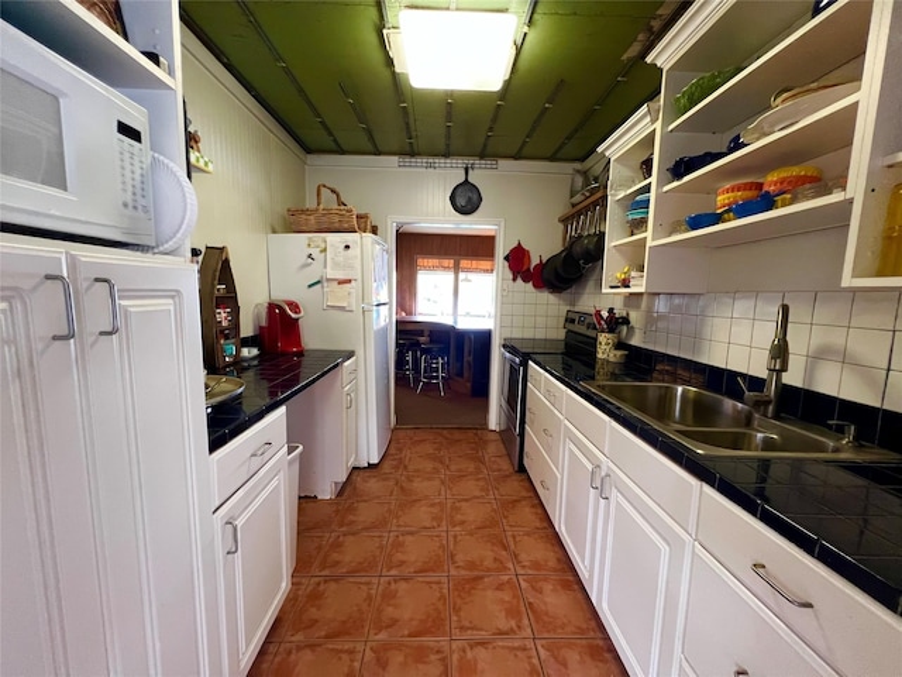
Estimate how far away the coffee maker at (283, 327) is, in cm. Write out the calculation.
Endpoints: (280, 299), (280, 354)
Real span ≈ 34.3 cm
Span in the image = 354 - 299 = 55 px
Focal length ≈ 380 px
Depth = focal length * real span / span in the image = 380 * 34.3 / 55 = 237.0 cm
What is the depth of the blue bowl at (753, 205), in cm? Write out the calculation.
Endpoints: (732, 214), (774, 198)
Real span ≈ 13.6 cm
Span in the image = sqrt((774 - 732)^2 + (214 - 198)^2) = 45 px
Depth = focal length * real span / span in the image = 380 * 13.6 / 45 = 114.8 cm
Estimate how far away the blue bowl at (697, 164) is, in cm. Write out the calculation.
Endpoints: (671, 178), (725, 151)
Real span ≈ 23.6 cm
Span in the image = sqrt((725 - 671)^2 + (178 - 151)^2) = 60 px
Depth = focal length * real span / span in the image = 380 * 23.6 / 60 = 149.5 cm
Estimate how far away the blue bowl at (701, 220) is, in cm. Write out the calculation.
Endpoints: (685, 224), (722, 215)
Real span ≈ 13.8 cm
Span in the image = sqrt((722 - 685)^2 + (224 - 215)^2) = 38 px
Depth = focal length * real span / span in the image = 380 * 13.8 / 38 = 138.0 cm
